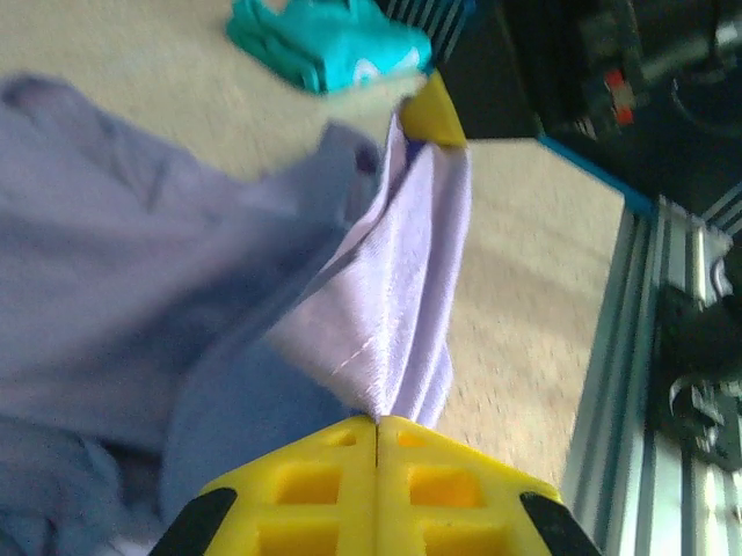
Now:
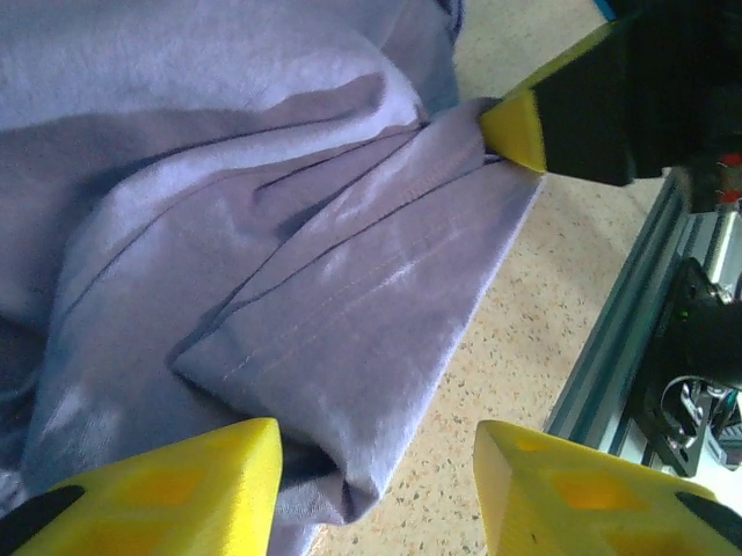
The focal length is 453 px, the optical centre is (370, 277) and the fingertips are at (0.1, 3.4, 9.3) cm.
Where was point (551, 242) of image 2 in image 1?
[524, 307]
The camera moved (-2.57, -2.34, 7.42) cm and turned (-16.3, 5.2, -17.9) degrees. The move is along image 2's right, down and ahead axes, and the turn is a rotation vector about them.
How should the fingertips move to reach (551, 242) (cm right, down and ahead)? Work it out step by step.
Same point in image 1: (524, 307)
Lens distortion: small
Corrected for the turn = (524, 307) rotated by (16.3, -5.2, 17.9) degrees = (484, 219)
Shift in x = 484 - 551 = -67 px
Pixels from centre = 484 - 370 = 114 px
Depth = (focal length × move right - pixels from centre × move ahead) / shift = (453 × (-2.57) - 114 × 7.42) / (-67) = (-1164.21 - 845.88) / (-67) = -2010.09 / (-67) = 30.0 cm
Right of the camera = (x - centre x) × depth / focal length = (551 - 370) × 30.0 / 453 = 12.0 cm
Down from the camera = (y - centre y) × depth / focal length = (242 - 277) × 30.0 / 453 = -2.3 cm
From the fingertips = (right, down, depth) - fingertips = (12.0, -2.3, 30.0) - (0.1, 3.4, 9.3) = (11.9, -5.7, 20.7) cm
Would closing now pinch that exact spot? no
